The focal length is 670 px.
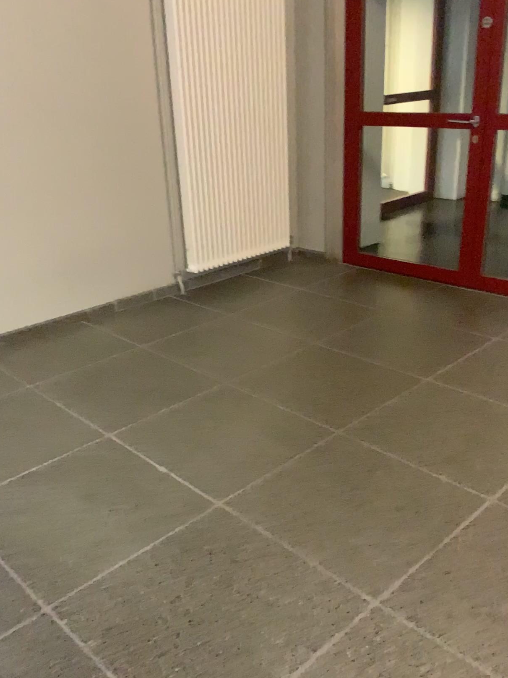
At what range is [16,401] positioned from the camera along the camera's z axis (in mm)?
3193

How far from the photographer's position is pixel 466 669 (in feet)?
5.54

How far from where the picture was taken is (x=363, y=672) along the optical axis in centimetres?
170

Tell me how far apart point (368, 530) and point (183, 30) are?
3297mm

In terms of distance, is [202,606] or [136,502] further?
[136,502]

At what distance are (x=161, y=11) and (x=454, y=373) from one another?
8.94 ft

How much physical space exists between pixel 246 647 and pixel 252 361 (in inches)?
74.3

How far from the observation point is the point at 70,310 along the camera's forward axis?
419cm

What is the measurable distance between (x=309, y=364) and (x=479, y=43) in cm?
220

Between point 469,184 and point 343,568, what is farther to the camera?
point 469,184

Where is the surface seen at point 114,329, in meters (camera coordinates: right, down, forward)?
(-0.85, -0.06, 4.05)

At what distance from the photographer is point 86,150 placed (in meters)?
3.99

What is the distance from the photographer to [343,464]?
2595 mm

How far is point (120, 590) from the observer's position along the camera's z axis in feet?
6.55

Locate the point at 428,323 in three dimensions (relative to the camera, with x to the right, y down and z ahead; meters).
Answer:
(1.03, -0.09, 3.92)

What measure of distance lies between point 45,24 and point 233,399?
7.50 feet

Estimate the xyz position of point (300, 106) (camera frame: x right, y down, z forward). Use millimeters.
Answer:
(333, -1688, 4864)

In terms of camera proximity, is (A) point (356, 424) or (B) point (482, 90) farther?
(B) point (482, 90)

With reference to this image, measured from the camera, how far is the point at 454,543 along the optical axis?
83.9 inches

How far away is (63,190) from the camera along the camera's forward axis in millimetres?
3959

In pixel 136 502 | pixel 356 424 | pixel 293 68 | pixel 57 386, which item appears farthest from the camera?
pixel 293 68

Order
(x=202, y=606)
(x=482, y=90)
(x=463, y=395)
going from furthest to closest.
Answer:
(x=482, y=90)
(x=463, y=395)
(x=202, y=606)

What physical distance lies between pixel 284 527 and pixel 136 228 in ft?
8.78
